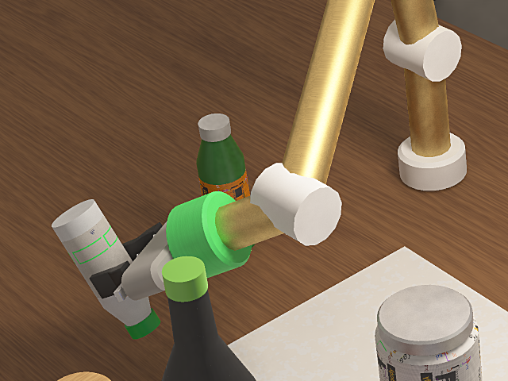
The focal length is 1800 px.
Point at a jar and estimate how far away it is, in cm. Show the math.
Location: (428, 336)
Edges: (375, 332), (478, 332)
Size in the image = 478 - 375 = 103 px
Actual size ~ 8.1 cm
Depth = focal length * actual size / size in the image = 1800 * 8.1 / 103 = 141.6 cm
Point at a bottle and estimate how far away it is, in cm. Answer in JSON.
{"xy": [100, 256], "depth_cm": 157.7}
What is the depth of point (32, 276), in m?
1.786
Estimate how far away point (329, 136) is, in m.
1.505
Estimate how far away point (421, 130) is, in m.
1.793
